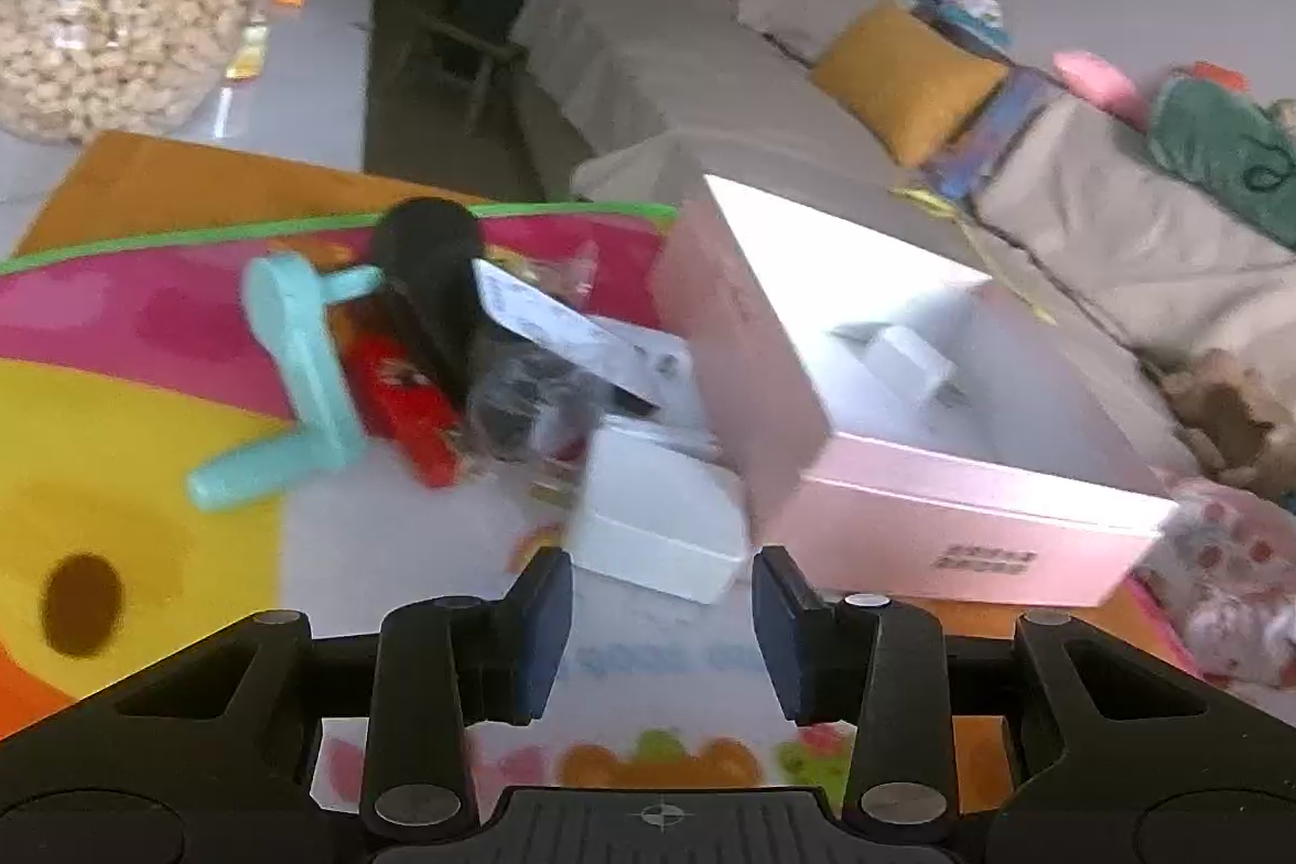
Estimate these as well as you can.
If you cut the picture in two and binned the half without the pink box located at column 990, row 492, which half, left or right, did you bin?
left
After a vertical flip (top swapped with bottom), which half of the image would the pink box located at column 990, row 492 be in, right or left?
right
